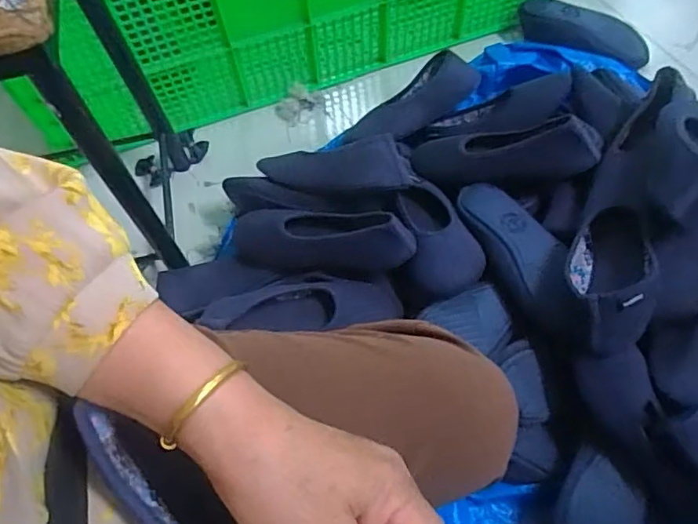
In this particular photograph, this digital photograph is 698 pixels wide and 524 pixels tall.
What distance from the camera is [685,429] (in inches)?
23.95

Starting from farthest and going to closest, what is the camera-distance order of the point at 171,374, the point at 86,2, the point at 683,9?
the point at 683,9, the point at 86,2, the point at 171,374

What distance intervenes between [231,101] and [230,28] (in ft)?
0.55

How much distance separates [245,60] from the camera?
3.289 feet

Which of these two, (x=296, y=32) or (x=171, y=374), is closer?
(x=171, y=374)

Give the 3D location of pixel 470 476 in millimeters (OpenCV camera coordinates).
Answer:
(78, 138, 364)

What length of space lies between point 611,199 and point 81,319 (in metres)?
0.63

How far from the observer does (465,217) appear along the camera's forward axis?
30.95 inches

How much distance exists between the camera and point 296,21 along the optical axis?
969 millimetres

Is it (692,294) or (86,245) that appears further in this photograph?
(692,294)

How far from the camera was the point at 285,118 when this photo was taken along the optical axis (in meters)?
1.09

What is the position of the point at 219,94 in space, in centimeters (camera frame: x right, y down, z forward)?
(-24.0, -31.2, 105.7)

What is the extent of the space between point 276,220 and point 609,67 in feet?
2.15

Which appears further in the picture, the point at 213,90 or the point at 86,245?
the point at 213,90

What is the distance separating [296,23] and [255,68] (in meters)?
0.11

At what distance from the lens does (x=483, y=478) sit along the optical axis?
0.37m

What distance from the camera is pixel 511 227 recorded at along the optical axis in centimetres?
75.4

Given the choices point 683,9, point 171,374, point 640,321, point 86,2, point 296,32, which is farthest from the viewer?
point 683,9

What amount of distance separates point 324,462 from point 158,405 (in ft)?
0.26

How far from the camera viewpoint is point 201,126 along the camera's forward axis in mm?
1083

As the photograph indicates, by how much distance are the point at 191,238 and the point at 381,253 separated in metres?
0.38

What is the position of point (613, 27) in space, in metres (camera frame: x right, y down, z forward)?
(0.522, -0.463, 1.119)

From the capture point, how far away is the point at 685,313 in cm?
67.6
